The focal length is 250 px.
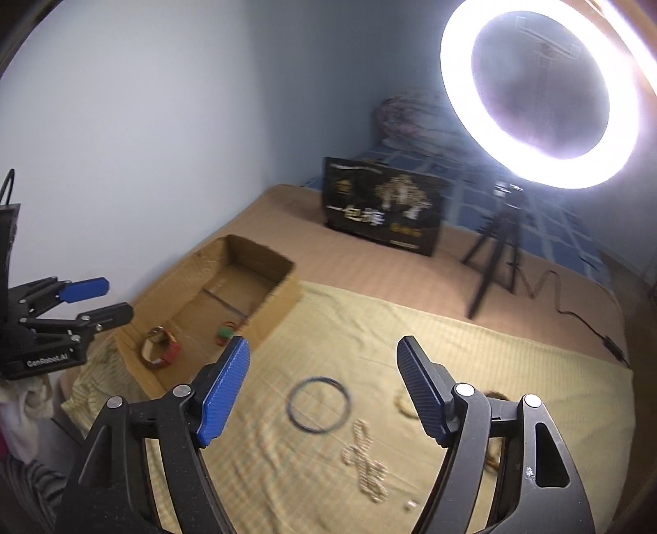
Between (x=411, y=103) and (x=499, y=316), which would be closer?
(x=499, y=316)

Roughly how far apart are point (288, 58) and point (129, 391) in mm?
809

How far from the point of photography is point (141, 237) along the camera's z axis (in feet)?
1.29

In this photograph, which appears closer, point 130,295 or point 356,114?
point 130,295

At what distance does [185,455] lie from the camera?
1.76 inches

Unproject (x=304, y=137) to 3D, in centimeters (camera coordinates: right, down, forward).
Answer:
(-5.6, -40.7, 68.2)

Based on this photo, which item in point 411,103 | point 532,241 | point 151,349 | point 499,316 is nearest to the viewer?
point 151,349

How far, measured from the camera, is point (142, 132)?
0.32 meters

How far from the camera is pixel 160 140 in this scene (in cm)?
35.3

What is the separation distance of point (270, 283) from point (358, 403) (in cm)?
22.5

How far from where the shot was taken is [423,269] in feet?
1.36

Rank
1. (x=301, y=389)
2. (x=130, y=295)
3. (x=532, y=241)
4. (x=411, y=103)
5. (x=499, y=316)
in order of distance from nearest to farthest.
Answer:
1. (x=301, y=389)
2. (x=499, y=316)
3. (x=130, y=295)
4. (x=532, y=241)
5. (x=411, y=103)

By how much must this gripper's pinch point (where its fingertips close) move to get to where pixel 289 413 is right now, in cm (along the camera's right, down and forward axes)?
(-3.9, 12.1, 12.2)

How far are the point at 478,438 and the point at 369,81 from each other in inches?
46.56

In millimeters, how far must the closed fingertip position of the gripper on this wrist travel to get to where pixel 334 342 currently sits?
196

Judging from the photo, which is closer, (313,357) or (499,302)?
(313,357)

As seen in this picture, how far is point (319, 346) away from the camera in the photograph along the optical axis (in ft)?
1.04

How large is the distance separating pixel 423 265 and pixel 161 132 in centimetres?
54.6

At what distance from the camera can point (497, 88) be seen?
7.20 inches

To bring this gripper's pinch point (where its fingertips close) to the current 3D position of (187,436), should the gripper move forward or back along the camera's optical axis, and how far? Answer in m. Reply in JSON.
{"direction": "back", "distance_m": 0.078}

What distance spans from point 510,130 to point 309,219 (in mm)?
431

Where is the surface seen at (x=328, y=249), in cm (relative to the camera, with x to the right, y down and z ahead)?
(1.0, -4.4, 46.7)

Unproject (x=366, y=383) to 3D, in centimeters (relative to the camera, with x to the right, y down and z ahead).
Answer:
(5.0, 12.8, 27.2)

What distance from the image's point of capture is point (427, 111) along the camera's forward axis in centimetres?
80.5

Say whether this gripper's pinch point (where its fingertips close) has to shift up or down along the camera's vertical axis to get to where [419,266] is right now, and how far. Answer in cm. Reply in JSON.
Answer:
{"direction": "up", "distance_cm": 4.8}

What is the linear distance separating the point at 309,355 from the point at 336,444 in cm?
11.8

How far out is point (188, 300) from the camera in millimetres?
374
